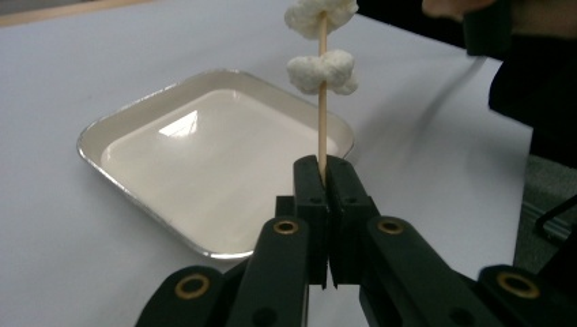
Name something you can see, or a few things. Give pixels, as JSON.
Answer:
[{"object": "skewer", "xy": [323, 128]}]

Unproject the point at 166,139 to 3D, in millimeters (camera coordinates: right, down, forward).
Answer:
(-92, -18, 221)

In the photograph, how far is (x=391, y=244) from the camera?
0.210 feet

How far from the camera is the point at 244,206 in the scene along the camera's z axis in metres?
0.187

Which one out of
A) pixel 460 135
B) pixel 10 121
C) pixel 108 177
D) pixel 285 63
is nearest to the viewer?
pixel 108 177

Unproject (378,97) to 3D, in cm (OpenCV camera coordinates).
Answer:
(9.5, -6.9, 30.9)

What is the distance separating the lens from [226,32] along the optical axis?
381mm

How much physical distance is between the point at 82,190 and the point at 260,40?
275 mm

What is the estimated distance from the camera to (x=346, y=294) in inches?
6.17

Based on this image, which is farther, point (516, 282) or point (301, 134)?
point (301, 134)

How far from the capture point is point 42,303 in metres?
0.137

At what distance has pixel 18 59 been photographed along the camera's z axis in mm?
278

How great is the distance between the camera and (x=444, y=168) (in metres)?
0.240

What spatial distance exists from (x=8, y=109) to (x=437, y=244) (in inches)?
12.87

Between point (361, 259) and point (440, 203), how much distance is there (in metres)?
0.163

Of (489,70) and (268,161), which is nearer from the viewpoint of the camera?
(268,161)

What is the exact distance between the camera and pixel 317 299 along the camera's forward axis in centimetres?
15.3
